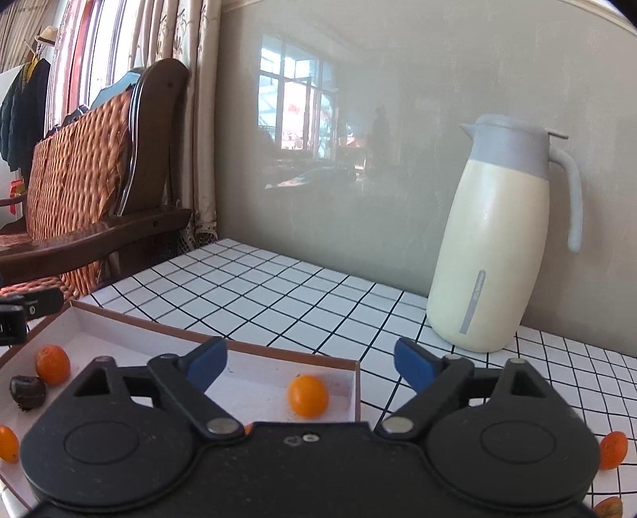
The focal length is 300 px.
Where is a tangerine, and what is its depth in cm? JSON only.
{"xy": [308, 398], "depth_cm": 22.3}
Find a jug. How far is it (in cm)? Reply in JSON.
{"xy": [492, 250], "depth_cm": 27.4}
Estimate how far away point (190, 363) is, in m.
0.092
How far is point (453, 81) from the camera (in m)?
0.343
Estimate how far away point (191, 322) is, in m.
0.344
